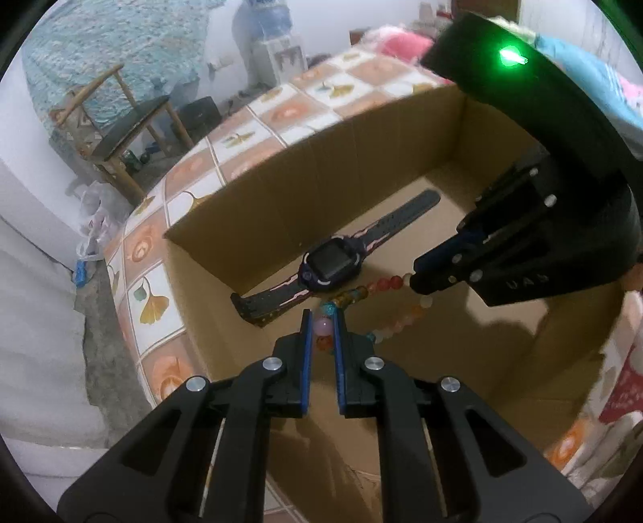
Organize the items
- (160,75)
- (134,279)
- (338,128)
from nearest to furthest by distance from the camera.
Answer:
1. (338,128)
2. (134,279)
3. (160,75)

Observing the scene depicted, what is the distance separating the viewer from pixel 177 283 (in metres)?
0.11

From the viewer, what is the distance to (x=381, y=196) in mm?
240

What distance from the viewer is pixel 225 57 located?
3.682 feet

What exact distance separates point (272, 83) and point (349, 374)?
5.715ft

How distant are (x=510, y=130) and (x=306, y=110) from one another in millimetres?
307

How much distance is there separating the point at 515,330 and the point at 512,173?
5.46 inches

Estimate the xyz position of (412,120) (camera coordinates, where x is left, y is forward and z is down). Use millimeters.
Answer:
(-80, 189, -122)

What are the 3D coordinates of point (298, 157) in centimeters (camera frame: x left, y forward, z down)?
(1.8, 16.2, -6.9)

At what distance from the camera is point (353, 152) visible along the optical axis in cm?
18.5

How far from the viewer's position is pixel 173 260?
125mm

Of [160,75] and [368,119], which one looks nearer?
[368,119]

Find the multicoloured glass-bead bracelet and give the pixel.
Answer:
(382, 284)

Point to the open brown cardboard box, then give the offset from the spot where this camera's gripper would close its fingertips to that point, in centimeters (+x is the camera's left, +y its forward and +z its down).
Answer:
(402, 133), offset (-7.1, 6.5, -14.6)

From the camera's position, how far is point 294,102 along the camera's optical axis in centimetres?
37.1

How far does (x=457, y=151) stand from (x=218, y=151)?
348 mm

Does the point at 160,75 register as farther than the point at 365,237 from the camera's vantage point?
Yes

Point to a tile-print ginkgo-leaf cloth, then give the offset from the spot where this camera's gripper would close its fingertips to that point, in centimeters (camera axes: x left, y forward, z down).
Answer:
(153, 298), offset (19.9, 10.5, 1.5)

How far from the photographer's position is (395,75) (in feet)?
1.15

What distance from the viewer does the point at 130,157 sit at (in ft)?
3.58
